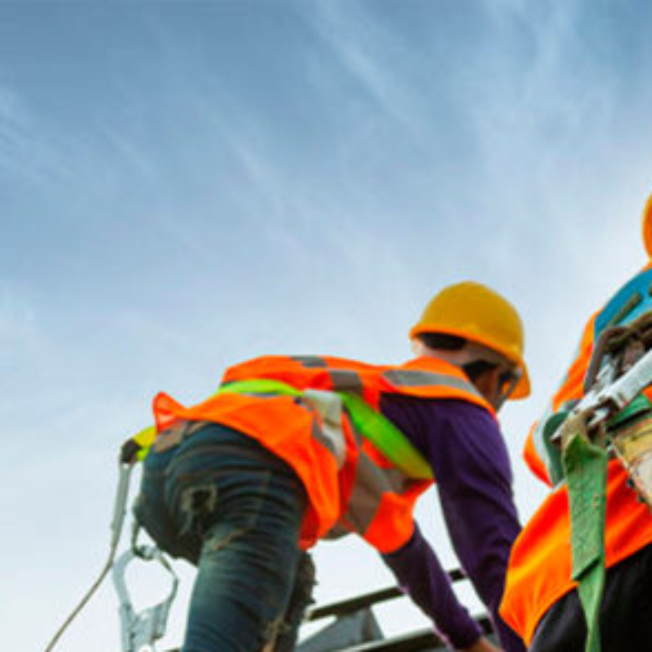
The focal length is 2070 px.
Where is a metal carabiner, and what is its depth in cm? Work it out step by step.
Position in the image: (151, 615)
Edges: (138, 528), (140, 650)
Size in pixels = √((140 - 138)² + (650 - 528)²) = 122 px
Physical size ≈ 22.9 cm
Depth = focal length × physical size / size in pixels = 2070 × 22.9 / 122 = 388.5 cm
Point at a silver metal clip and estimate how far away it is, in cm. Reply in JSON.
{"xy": [630, 380], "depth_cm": 248.8}
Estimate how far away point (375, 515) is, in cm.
432.9
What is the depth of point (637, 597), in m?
2.43
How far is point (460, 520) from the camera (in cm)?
419.3
